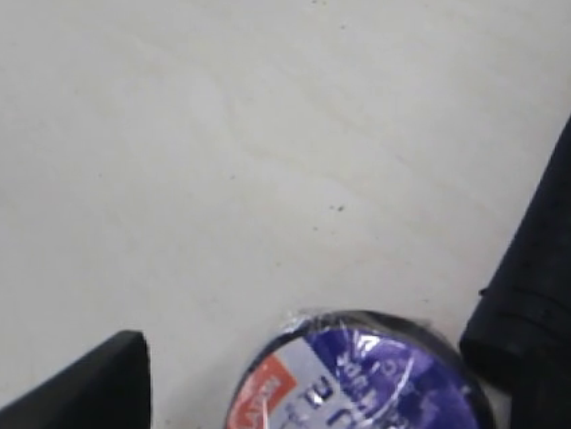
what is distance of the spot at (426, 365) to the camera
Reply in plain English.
Roughly 11.4 cm.

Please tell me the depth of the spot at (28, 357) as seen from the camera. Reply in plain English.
Roughly 15.6 cm from the viewpoint.

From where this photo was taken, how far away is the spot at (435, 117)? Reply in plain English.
That's 17.0 cm.

